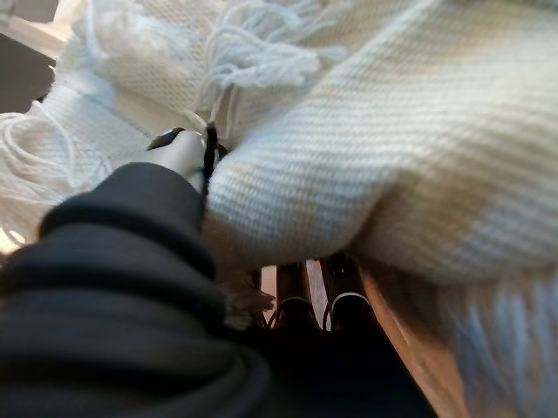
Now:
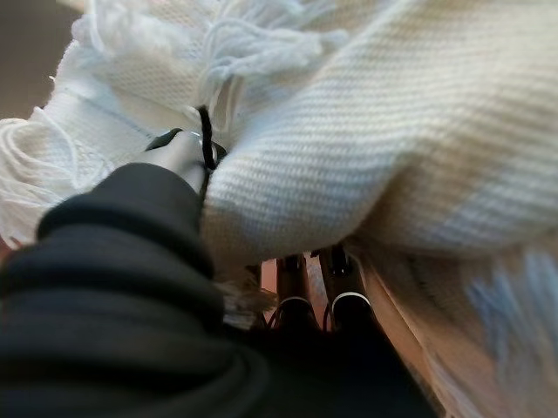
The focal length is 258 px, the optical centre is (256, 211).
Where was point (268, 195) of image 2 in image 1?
moved
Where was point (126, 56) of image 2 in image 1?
moved
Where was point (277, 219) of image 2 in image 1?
moved
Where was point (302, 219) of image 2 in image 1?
moved
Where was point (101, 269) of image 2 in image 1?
on the gripper
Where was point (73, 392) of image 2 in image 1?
on the gripper
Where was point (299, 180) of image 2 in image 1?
moved
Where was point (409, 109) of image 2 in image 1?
moved
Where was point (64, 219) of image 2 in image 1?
on the gripper
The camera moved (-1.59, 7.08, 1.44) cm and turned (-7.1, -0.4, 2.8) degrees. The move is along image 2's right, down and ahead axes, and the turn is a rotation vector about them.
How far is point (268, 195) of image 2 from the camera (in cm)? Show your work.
In image 1: it moved, so can't triangulate
Estimated depth ≈ 7.3 cm
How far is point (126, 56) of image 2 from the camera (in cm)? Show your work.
In image 1: it moved, so can't triangulate
Estimated depth ≈ 11.1 cm
